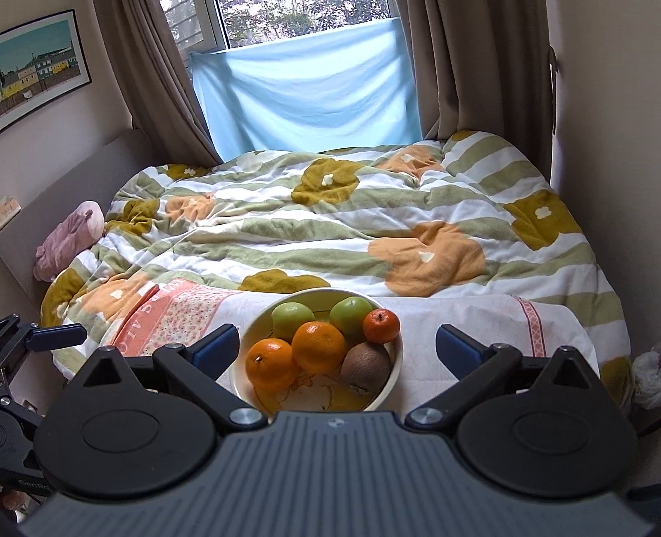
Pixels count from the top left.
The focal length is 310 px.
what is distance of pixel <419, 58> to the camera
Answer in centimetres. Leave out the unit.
98.4
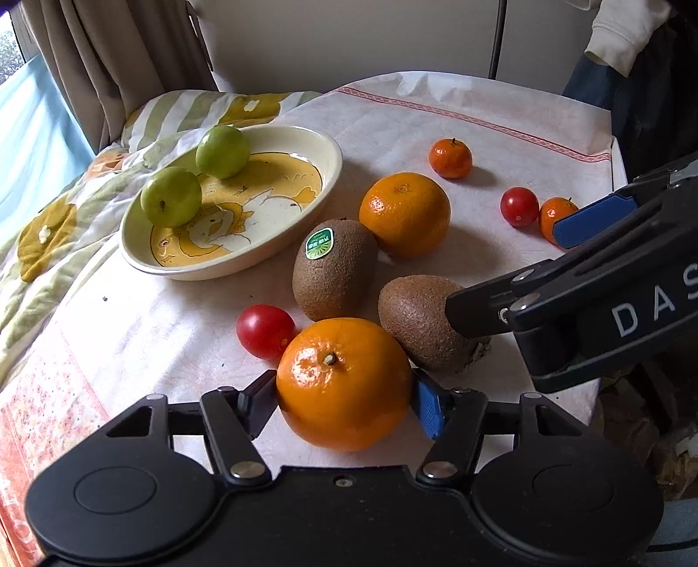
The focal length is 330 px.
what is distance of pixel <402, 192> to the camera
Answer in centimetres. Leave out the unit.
18.9
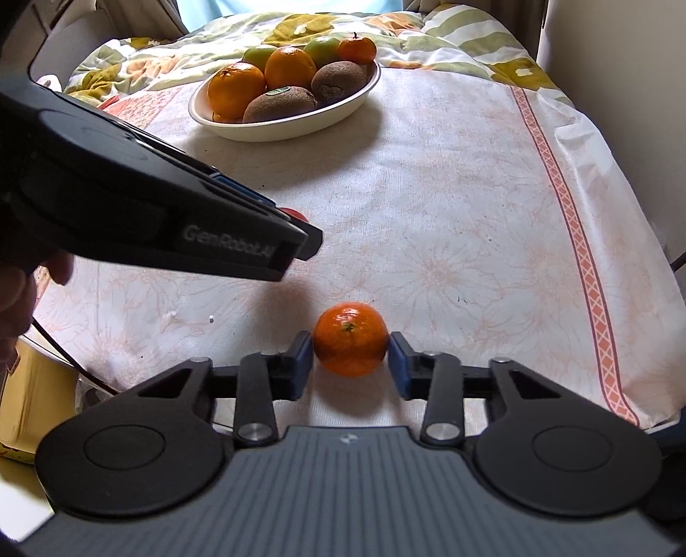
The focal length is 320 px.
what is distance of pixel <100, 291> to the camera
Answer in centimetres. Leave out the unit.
19.6
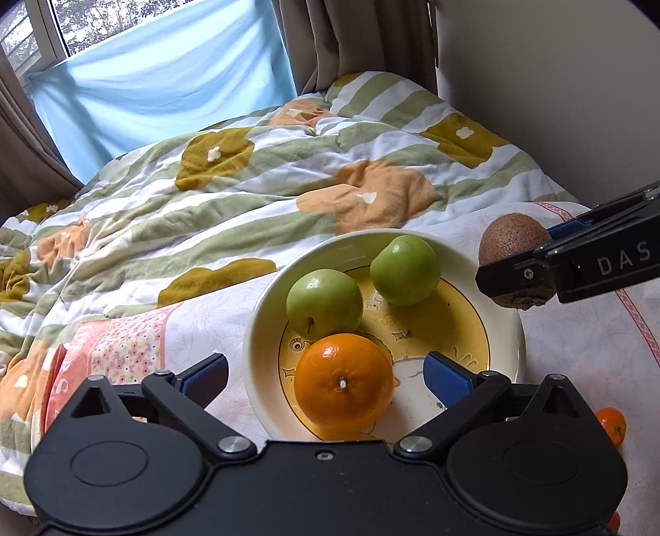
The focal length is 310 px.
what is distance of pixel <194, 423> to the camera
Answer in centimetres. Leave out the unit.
6.8
